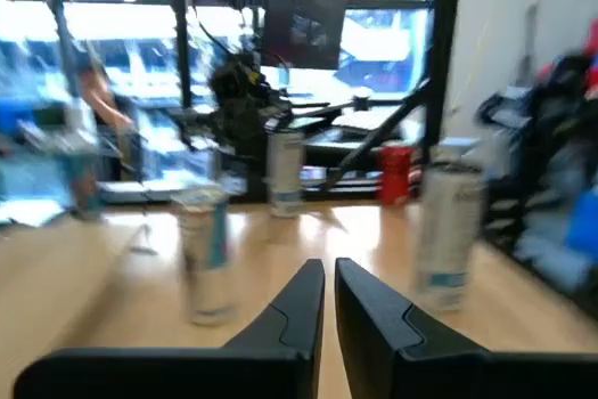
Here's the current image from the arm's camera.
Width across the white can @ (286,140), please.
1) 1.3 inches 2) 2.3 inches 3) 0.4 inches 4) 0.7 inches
2)
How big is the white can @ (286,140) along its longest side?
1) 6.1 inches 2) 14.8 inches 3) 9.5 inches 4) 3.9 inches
1)
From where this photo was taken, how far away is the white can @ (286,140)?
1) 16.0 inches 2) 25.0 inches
2)
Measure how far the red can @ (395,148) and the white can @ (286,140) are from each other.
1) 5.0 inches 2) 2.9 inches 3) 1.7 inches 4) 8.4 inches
4)
